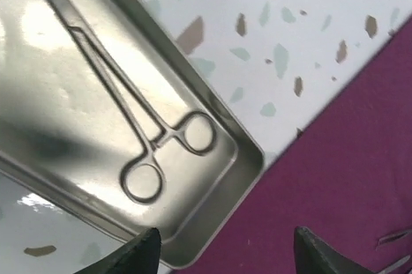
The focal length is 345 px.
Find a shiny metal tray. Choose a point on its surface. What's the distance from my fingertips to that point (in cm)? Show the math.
Where the fingertips would meet: pixel (227, 231), depth ~ 14.8 cm
Shiny metal tray: pixel (48, 66), depth ~ 15.0 cm
Ahead = object depth - fingertip depth = 15.0 - 14.8 = 0.2 cm
Right of the fingertips ~ -8.0 cm
Down from the fingertips ~ -7.2 cm
Straight-line distance = sqrt(ahead**2 + right**2 + down**2) = sqrt(0.2**2 + (-8.0)**2 + (-7.2)**2) = 10.8 cm
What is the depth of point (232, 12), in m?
0.20
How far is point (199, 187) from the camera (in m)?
0.22
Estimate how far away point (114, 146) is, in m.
0.18
